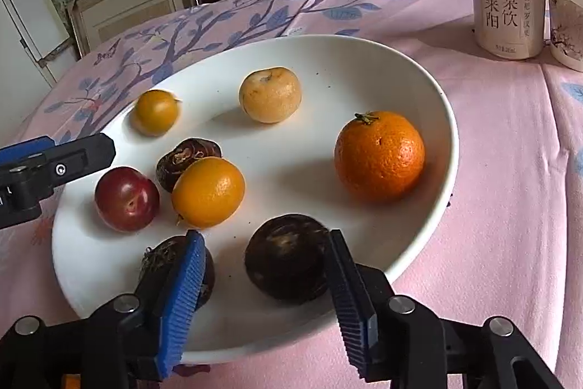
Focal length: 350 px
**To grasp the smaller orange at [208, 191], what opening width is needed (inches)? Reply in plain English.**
The smaller orange at [208, 191] is roughly 1.6 in across.

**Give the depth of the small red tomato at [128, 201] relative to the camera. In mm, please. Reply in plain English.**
Along the camera's viewing axis, the small red tomato at [128, 201] is 192 mm out.

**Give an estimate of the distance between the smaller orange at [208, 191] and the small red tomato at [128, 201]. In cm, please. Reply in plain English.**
The real-world distance between the smaller orange at [208, 191] and the small red tomato at [128, 201] is approximately 5.5 cm.

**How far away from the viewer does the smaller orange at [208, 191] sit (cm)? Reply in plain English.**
The smaller orange at [208, 191] sits 17.6 cm from the camera.

